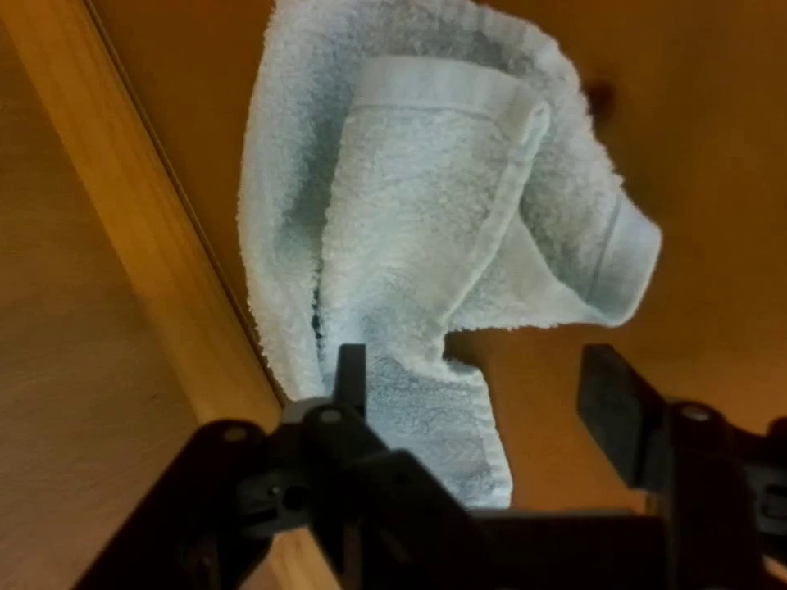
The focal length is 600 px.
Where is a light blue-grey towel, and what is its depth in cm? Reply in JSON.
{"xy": [412, 188], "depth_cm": 17.8}
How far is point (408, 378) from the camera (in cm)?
22.3
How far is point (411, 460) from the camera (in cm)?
10.0
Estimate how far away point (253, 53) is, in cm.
23.4
